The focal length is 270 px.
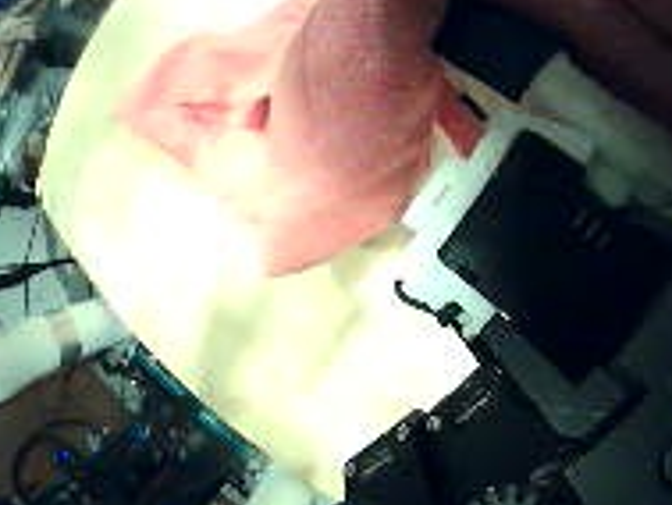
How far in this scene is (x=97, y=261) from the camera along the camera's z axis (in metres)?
0.373

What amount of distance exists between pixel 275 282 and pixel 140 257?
0.233m

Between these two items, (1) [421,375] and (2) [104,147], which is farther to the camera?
(2) [104,147]

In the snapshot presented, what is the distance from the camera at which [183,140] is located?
0.879 ft

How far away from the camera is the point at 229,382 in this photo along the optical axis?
33.6cm

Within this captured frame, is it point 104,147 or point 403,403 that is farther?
point 104,147

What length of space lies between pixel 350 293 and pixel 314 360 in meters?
0.096

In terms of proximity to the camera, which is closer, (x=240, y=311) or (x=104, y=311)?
(x=240, y=311)

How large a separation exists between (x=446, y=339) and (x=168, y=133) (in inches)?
15.30

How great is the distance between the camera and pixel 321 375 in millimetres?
304

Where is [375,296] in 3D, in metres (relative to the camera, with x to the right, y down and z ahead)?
(0.042, 0.047, 0.281)

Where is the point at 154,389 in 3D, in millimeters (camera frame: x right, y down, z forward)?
(-380, 283, 445)

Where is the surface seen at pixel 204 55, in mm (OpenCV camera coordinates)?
(-141, -222, 238)

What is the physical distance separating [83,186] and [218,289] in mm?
360

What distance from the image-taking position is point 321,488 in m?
0.326

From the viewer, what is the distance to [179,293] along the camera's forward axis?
33.8 cm

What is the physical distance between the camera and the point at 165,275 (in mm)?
340

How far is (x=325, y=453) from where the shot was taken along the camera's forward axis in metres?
0.316

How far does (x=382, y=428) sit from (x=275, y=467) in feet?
0.683

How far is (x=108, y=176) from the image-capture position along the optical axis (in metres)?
0.345

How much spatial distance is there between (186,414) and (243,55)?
0.596 metres
